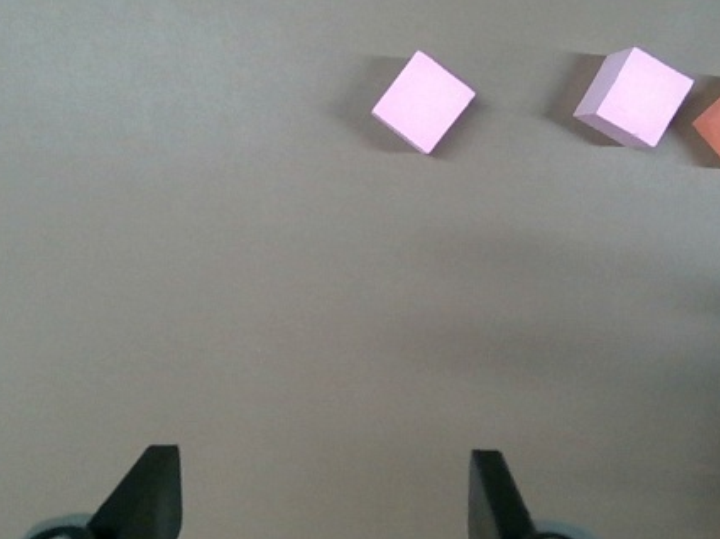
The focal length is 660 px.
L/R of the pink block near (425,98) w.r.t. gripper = Right
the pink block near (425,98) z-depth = 54.1 centimeters
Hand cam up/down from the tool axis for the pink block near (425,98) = Up
